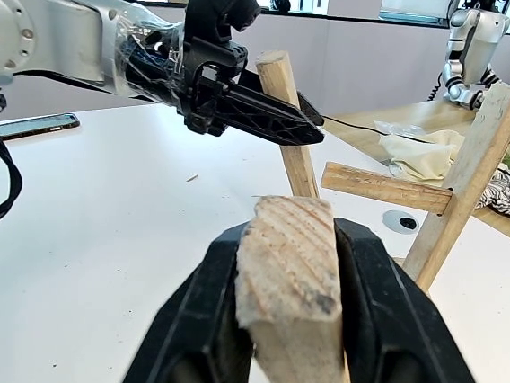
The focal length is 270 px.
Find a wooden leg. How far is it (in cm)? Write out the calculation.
Location: (289, 307)
Edges: (236, 313), (341, 308)
Span in pixels = sqrt((341 - 236)^2 + (313 - 308)^2) = 105 px
Real span: about 2.3 cm
Distance from the camera = focal length * real span / span in pixels = 270 * 2.3 / 105 = 5.9 cm
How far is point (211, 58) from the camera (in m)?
0.181
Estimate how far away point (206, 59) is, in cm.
18.1
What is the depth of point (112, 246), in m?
0.359
